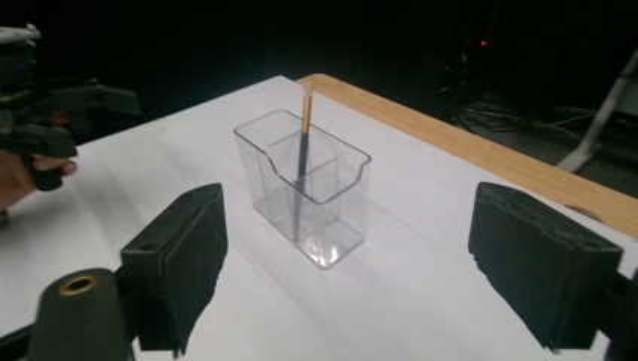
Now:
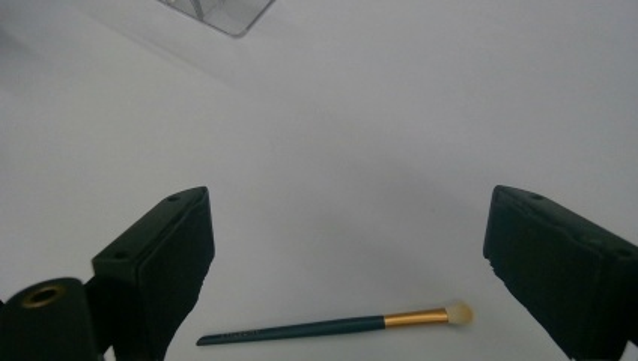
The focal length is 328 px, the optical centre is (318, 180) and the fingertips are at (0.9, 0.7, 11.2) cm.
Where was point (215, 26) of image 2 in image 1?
[308, 255]
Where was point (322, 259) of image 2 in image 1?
out of view
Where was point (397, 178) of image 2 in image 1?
out of view
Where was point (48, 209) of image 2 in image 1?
out of view
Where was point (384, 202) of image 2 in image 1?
out of view
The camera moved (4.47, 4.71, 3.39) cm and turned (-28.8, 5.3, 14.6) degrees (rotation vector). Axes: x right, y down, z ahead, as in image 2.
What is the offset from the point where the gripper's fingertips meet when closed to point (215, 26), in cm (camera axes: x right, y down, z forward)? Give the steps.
Same point in image 1: (308, 255)
Lens distortion: small
Without the rotation = (308, 255) rotated by (28.8, -5.3, -14.6) degrees = (275, 92)
Shift in y = 92 - 26 = 66 px
Pixels from centre = 92 - 180 = -88 px
Depth = (focal length * move down - pixels from centre * move ahead) / shift = (328 * 4.71 - (-88) * 3.39) / 66 = (1544.88 - (-298.32)) / 66 = 1843.2 / 66 = 27.9 cm
Right of the camera = (x - centre x) * depth / focal length = (215 - 318) * 27.9 / 328 = -8.8 cm
Down from the camera = (y - centre y) * depth / focal length = (26 - 180) * 27.9 / 328 = -13.1 cm
Offset = (right, down, depth) - fingertips = (-8.8, -13.1, 27.9) - (0.9, 0.7, 11.2) = (-9.7, -13.8, 16.7) cm
If I closed now, would that point be between the fingertips? no
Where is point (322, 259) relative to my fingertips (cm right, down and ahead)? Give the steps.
Same point in image 1: out of view, so can't triangulate
Depth by eye: about 20.2 cm
Right of the camera = (x - centre x) * depth / focal length = (322 - 318) * 20.2 / 328 = 0.2 cm
Down from the camera = (y - centre y) * depth / focal length = (259 - 180) * 20.2 / 328 = 4.9 cm
Offset = (right, down, depth) - fingertips = (0.2, 4.9, 20.2) - (0.9, 0.7, 11.2) = (-0.7, 4.2, 9.0) cm
If I closed now, would that point be between the fingertips? no
